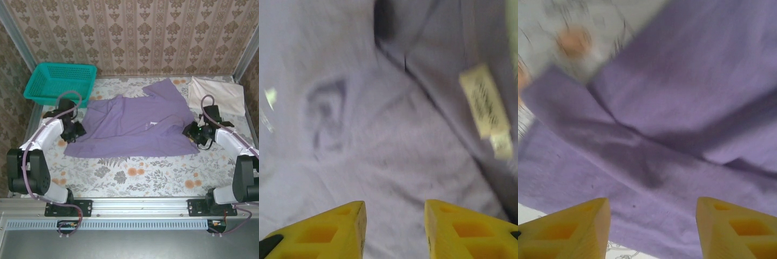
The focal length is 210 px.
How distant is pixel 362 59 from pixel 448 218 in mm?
129

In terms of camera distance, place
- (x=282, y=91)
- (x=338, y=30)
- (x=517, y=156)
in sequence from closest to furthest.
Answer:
1. (x=517, y=156)
2. (x=338, y=30)
3. (x=282, y=91)

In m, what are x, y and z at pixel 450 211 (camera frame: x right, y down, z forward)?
(0.023, 0.031, 0.077)

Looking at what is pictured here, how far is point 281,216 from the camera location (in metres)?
0.288

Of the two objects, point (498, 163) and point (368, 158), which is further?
point (368, 158)

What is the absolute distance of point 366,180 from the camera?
18.9cm

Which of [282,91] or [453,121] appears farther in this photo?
[282,91]

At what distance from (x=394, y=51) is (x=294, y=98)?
0.122 m

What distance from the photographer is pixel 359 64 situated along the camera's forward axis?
16.4cm

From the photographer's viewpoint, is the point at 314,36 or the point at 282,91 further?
the point at 282,91

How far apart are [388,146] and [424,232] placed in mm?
76

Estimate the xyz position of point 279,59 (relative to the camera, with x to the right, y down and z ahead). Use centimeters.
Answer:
(-10.9, -7.1, 21.2)

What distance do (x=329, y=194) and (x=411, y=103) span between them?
0.137 m

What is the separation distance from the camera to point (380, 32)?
14.8 centimetres

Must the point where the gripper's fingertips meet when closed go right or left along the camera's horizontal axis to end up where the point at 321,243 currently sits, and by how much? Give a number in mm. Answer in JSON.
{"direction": "left", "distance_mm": 22}

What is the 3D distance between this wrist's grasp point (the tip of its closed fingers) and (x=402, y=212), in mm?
90

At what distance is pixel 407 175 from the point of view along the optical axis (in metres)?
0.165

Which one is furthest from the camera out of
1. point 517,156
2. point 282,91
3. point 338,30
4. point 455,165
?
point 282,91

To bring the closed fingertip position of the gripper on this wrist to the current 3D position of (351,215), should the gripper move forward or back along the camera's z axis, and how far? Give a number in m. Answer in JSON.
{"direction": "back", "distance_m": 0.017}

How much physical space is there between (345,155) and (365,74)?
7.6cm

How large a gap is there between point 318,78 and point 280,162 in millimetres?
128

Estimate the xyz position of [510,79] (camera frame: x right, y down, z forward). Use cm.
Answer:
(6.8, -2.8, 11.4)

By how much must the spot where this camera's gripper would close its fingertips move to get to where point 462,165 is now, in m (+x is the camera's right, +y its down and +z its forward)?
(0.046, -0.012, 0.046)

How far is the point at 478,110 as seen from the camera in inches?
4.98

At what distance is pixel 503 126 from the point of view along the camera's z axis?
0.121 metres

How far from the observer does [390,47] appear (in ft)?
0.482

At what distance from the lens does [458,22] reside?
121mm
